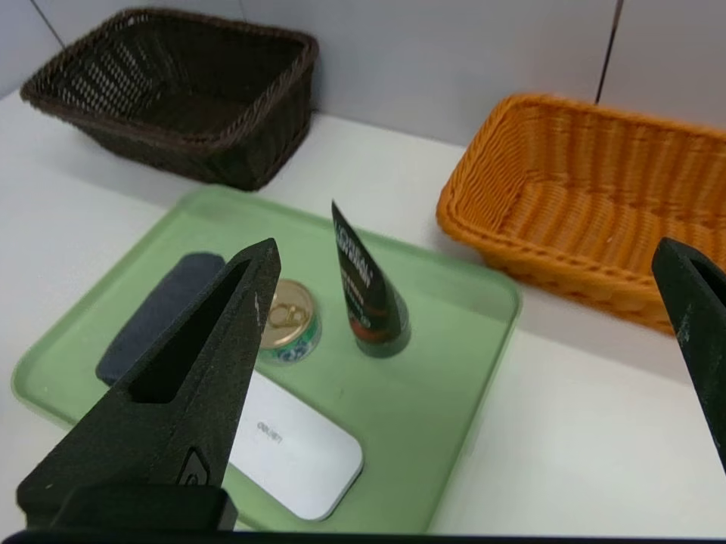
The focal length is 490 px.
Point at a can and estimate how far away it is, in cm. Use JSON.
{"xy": [292, 329], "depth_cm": 38.9}
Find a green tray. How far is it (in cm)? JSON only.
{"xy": [403, 399], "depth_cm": 38.5}
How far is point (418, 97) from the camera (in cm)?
54.7
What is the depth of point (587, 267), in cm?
34.7
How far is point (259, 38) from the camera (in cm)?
55.5
